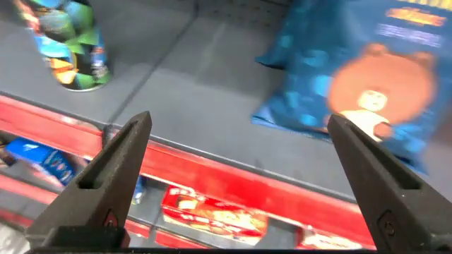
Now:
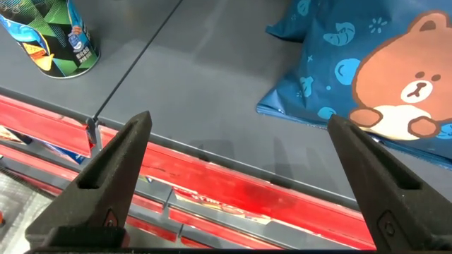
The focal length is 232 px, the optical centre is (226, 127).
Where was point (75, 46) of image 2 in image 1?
[97, 64]
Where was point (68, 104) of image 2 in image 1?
[85, 113]
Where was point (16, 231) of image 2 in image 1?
out of view
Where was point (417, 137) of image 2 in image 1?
[380, 140]
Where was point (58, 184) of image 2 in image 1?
[33, 213]
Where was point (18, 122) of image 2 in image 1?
[35, 131]
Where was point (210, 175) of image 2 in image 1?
[213, 174]
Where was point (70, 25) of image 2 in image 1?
[95, 46]
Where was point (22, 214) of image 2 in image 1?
out of view
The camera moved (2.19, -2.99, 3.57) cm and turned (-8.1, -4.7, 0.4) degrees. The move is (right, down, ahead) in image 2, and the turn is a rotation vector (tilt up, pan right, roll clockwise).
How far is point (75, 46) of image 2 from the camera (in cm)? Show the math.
Match in image 1: (97, 64)
Lens distortion: small
With the camera's turn undone = (97, 64) rotated by (8.1, 4.7, -0.4) degrees = (115, 32)
Shift in x = 115 - 75 = 40 px
Pixels from centre = 115 - 226 = -111 px
Depth = (focal length * move right - pixels from centre * move ahead) / shift = (232 * 2.19 - (-111) * 3.57) / 40 = (508.08 - (-396.27)) / 40 = 904.35 / 40 = 22.6 cm
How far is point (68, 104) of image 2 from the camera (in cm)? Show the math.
Match in image 1: (85, 113)
Lens distortion: small
With the camera's turn undone = (85, 113) rotated by (8.1, 4.7, -0.4) degrees = (107, 82)
Shift in x = 107 - 68 = 39 px
Pixels from centre = 107 - 226 = -119 px
Depth = (focal length * move right - pixels from centre * move ahead) / shift = (232 * 2.19 - (-119) * 3.57) / 39 = (508.08 - (-424.83)) / 39 = 932.91 / 39 = 23.9 cm
